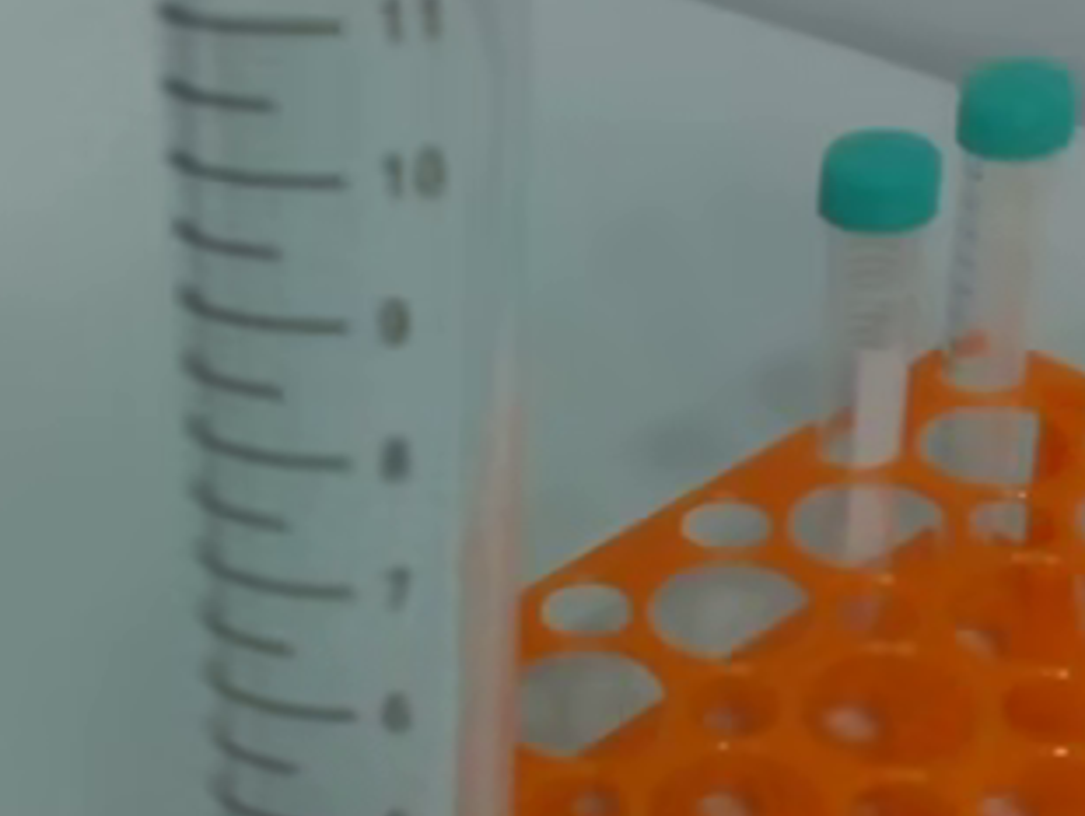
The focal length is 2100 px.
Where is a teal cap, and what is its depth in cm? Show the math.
Pixel: (1020, 103)
Edge pixels: (1016, 61), (1016, 159)
Span in the image = 159 - 61 = 98 px
Real span: about 1.9 cm
Distance = focal length * real span / span in the image = 2100 * 1.9 / 98 = 40.7 cm
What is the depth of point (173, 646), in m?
0.471
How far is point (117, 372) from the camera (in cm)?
56.1
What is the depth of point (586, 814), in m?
0.347
